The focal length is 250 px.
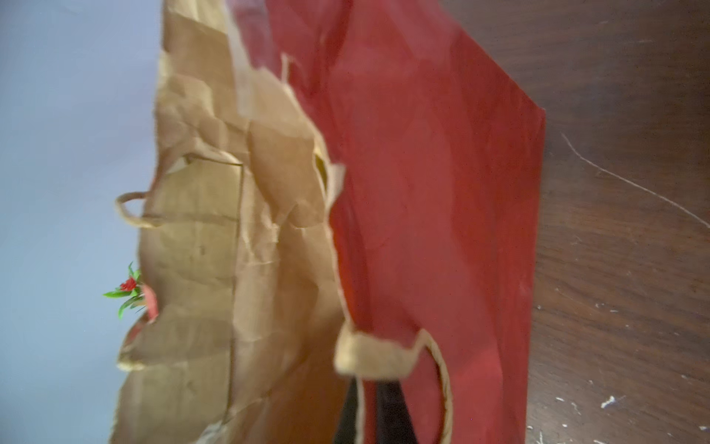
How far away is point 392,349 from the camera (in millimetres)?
83

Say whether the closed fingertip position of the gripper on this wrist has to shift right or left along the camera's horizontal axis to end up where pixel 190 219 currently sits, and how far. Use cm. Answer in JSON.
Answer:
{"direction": "left", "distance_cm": 9.4}

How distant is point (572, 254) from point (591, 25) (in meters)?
0.21

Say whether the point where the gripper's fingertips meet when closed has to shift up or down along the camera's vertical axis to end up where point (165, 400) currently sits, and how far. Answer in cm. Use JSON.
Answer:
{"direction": "down", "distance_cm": 3.1}

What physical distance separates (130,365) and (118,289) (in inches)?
19.99

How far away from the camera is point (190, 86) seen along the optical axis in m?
0.11

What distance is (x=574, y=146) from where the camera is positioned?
0.23 metres

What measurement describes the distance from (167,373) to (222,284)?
46 millimetres

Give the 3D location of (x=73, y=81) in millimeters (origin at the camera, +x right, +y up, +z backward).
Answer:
(-445, 201, -380)

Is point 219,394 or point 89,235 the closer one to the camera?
point 219,394

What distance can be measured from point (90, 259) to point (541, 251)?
711 mm

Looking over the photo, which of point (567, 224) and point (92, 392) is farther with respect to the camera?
point (92, 392)

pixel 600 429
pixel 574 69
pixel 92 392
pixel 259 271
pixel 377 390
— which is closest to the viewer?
pixel 377 390

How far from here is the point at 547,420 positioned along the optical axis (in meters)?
0.22

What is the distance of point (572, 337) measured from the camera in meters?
0.22

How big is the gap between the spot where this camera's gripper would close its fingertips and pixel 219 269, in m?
0.10

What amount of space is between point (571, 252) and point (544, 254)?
20 millimetres

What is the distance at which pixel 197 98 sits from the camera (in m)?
0.11

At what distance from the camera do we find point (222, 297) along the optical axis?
145mm

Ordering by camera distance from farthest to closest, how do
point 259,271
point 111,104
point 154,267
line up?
point 111,104
point 259,271
point 154,267

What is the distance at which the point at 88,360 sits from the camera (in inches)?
18.66

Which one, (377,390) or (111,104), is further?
(111,104)

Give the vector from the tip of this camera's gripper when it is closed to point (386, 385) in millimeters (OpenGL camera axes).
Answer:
(6, 5, 20)

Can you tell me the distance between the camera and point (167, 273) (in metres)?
0.13

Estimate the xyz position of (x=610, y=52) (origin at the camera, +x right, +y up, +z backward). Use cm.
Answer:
(22.8, 14.7, -22.9)

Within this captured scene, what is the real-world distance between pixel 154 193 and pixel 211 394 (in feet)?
0.33

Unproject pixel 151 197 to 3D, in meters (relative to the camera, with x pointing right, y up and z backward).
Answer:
(-0.106, 0.012, -0.123)
